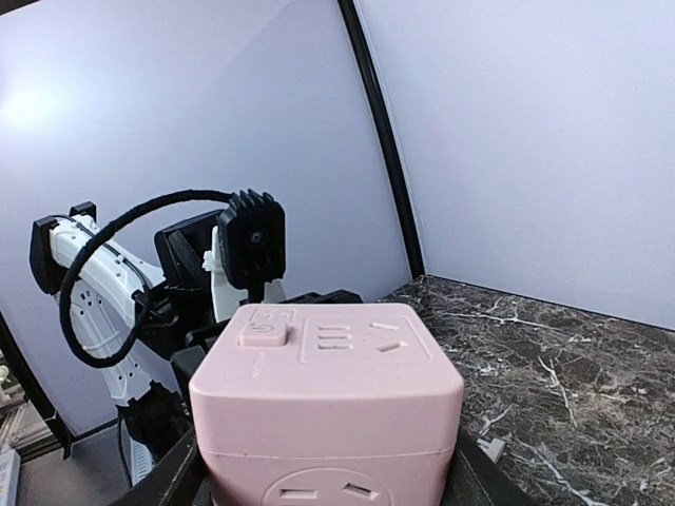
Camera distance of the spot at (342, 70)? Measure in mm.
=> 854 millimetres
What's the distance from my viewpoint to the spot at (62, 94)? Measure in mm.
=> 537 millimetres
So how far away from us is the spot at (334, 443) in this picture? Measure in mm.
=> 69 millimetres
